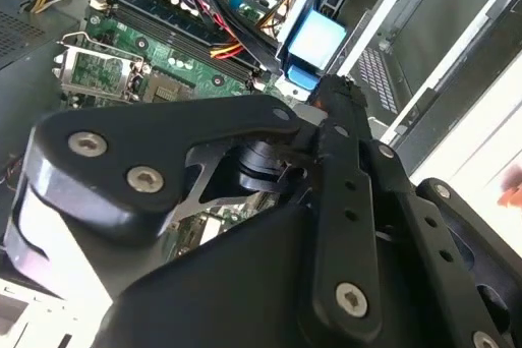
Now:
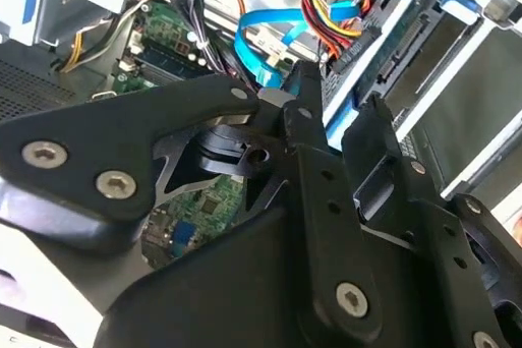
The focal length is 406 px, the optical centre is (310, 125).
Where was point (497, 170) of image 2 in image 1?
[462, 72]
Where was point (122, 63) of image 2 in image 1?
[93, 1]
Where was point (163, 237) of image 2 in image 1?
hidden
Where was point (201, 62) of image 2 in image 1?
[174, 1]
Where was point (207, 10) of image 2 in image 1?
out of view
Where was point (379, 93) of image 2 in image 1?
out of view
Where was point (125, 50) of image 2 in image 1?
out of view
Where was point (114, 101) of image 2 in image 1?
on the gripper
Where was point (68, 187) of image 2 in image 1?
on the gripper
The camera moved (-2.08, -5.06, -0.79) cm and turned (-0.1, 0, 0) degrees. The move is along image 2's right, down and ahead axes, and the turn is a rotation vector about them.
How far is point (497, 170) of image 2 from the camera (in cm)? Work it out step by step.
Same point in image 1: (462, 72)
Lens distortion: small
Without the rotation = (462, 72) rotated by (0.1, 0, 0) degrees = (462, 71)
Parallax in y = 71 - 170 = -99 px
Pixels from centre = 71 - 125 = -54 px
Depth = (focal length × move down - pixels from centre × move ahead) / parallax = (406 × (-5.06) - (-54) × (-0.79)) / (-99) = (-2054.36 - 42.66) / (-99) = -2097.02 / (-99) = 21.2 cm
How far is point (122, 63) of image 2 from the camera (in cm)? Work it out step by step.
Same point in image 1: (93, 1)
Lens distortion: small
Without the rotation = (93, 1) rotated by (0.1, 0, 0) degrees = (93, 0)
Parallax in y = 0 - 63 = -63 px
Pixels from centre = 0 - 125 = -125 px
Depth = (focal length × move down - pixels from centre × move ahead) / parallax = (406 × (-5.06) - (-125) × (-0.79)) / (-63) = (-2054.36 - 98.75) / (-63) = -2153.11 / (-63) = 34.2 cm
